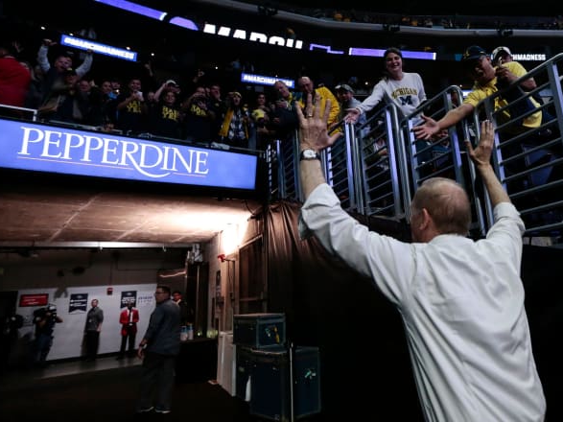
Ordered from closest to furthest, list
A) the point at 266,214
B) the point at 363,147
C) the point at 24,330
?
the point at 363,147 < the point at 266,214 < the point at 24,330

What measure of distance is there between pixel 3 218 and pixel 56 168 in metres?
2.95

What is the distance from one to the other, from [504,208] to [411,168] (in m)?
1.84

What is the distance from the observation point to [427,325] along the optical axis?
102 centimetres

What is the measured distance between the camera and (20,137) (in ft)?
12.2

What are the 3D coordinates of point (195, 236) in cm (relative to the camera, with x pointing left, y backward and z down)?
(216, -846, 63)

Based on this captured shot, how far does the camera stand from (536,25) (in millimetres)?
14792

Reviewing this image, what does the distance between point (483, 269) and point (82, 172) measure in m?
4.23

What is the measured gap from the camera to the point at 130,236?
27.2 feet

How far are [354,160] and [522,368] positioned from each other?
3.07 meters

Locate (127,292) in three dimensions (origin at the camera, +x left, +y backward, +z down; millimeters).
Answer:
(5708, -12458, 2991)

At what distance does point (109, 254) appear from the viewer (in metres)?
12.4

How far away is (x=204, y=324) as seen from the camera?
8635 millimetres

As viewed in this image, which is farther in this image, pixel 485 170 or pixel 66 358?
pixel 66 358

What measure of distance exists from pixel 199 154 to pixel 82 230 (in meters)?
4.29

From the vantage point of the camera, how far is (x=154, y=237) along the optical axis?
8.60 meters

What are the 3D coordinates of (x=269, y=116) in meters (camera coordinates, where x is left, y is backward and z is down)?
(0.21, -5.54, -1.54)

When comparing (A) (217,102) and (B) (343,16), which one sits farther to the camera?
(B) (343,16)

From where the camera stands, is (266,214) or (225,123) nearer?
(266,214)

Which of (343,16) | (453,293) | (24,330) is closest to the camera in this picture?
(453,293)

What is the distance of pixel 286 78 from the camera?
1362cm

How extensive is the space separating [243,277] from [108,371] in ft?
18.4

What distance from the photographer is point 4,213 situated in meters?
5.43
